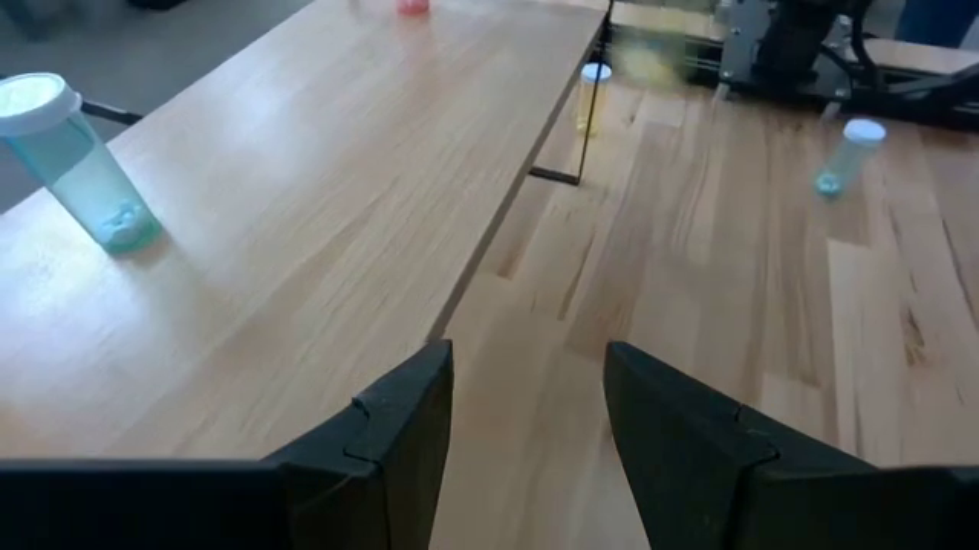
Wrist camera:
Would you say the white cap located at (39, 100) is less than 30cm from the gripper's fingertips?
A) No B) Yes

B) Yes

